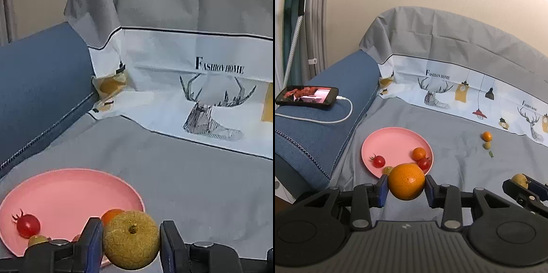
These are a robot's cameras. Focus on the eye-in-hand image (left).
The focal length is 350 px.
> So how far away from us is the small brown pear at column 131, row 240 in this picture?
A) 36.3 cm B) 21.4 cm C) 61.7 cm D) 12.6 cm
D) 12.6 cm
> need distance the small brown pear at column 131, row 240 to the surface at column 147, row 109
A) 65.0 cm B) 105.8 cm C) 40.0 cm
A) 65.0 cm
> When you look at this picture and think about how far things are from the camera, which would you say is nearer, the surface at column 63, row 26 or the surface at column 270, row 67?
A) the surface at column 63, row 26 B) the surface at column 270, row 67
B) the surface at column 270, row 67
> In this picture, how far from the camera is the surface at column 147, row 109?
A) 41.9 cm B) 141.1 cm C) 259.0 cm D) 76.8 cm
D) 76.8 cm
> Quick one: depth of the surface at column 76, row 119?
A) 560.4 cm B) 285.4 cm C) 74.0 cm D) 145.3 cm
C) 74.0 cm
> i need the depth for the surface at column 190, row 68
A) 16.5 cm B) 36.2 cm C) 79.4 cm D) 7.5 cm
C) 79.4 cm
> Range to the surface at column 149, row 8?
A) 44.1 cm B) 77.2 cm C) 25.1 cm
B) 77.2 cm
